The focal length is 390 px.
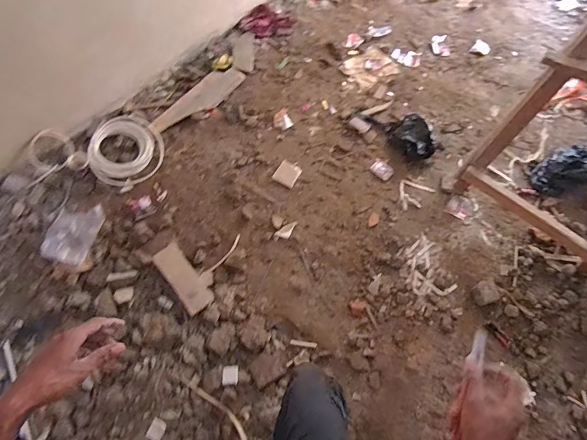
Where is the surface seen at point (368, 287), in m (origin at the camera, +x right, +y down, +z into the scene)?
(0.291, 0.262, 1.570)

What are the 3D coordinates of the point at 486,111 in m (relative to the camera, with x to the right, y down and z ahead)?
(0.963, -0.544, 1.923)

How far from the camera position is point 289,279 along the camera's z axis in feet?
5.203

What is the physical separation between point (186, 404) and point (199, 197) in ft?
2.583

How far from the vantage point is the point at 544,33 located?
211.8 centimetres

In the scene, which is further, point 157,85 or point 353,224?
point 157,85

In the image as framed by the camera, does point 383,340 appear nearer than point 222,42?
Yes

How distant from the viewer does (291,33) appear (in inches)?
79.98

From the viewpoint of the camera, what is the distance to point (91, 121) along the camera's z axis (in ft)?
5.781

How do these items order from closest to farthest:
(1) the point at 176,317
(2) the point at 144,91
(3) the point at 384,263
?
(1) the point at 176,317 → (3) the point at 384,263 → (2) the point at 144,91

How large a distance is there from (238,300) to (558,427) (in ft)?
3.755

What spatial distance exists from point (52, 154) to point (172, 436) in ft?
3.971

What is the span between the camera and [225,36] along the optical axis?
6.492 ft

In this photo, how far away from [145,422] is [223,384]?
27.0 cm

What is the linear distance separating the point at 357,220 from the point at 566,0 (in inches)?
73.15

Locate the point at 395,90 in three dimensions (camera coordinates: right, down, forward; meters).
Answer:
(0.520, -0.665, 1.948)

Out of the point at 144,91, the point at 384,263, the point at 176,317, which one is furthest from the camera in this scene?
the point at 144,91

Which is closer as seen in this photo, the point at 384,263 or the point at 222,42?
the point at 384,263

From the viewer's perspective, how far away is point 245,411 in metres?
1.367

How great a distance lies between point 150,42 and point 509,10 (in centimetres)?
198.4

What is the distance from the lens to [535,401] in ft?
4.583

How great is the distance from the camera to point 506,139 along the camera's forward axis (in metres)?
1.406

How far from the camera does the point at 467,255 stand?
1619mm
